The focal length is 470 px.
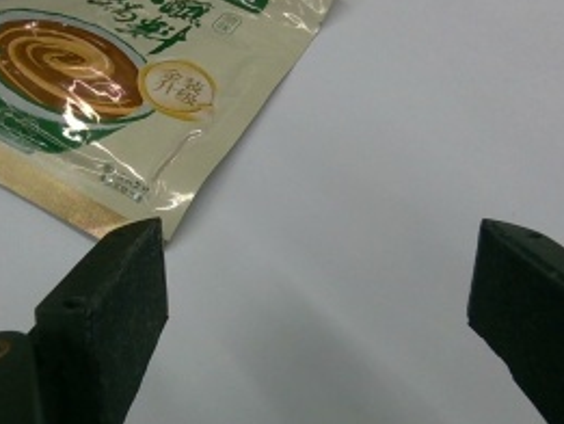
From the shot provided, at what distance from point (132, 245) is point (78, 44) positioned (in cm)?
11.7

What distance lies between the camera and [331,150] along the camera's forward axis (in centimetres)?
18.2

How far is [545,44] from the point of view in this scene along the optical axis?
0.802 feet

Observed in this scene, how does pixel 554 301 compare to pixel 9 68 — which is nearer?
pixel 554 301

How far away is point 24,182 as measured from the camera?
0.489 feet

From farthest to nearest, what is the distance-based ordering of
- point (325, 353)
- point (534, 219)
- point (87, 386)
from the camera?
point (534, 219) → point (325, 353) → point (87, 386)

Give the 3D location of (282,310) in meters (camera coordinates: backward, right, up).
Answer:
(-0.143, 0.000, -0.030)

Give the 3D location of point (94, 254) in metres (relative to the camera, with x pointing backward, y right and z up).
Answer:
(-0.082, -0.033, -0.007)

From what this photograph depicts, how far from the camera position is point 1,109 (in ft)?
0.503

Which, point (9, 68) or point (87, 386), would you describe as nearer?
point (87, 386)

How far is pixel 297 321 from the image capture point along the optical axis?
14.2 centimetres

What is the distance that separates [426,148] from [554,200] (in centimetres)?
5.3

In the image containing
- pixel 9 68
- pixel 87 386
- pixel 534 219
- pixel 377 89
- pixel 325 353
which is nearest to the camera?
pixel 87 386

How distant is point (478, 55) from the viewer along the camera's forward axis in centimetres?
23.0

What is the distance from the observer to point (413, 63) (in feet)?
0.716

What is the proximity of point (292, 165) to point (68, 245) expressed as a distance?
81 millimetres

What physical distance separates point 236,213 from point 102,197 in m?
0.043

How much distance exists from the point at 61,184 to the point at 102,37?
6.1cm

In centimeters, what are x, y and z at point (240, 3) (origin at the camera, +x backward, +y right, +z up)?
(-21.9, -1.9, 9.7)

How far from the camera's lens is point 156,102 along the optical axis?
166mm

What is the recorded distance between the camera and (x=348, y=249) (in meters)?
0.158

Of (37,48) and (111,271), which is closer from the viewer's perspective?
(111,271)

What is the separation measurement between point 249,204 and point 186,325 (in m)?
0.047
